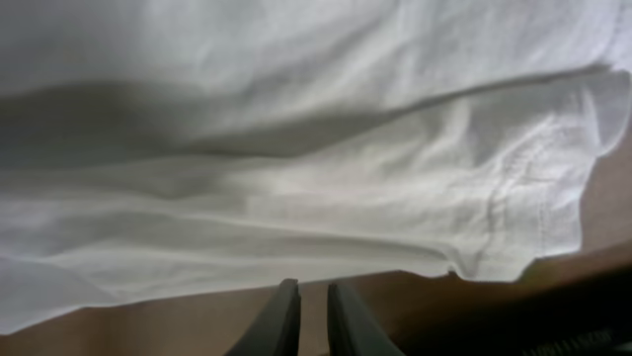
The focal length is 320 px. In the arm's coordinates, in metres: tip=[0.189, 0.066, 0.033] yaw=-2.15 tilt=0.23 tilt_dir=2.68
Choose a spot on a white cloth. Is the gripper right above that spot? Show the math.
White cloth: pixel (253, 142)
Where the gripper would land: (310, 196)
Error right in the picture: about -0.021 m
Error up in the picture: about 0.025 m
Picture right, in the arm's axes = (cos(yaw), sin(yaw)) = (cos(-2.15), sin(-2.15)) = (-0.547, -0.837)
Picture up, in the arm's axes = (-sin(yaw), cos(yaw)) = (0.837, -0.547)
Move = error right * picture right + error up * picture up = -0.021 * (-0.547, -0.837) + 0.025 * (0.837, -0.547) = (0.032, 0.004) m
New position = tip + move = (0.189, 0.066) + (0.032, 0.004) = (0.221, 0.070) m
Length of the move = sqrt(0.032^2 + 0.004^2) = 0.032 m
Lined up (within 0.02 m)? 0.032 >= 0.02, so no
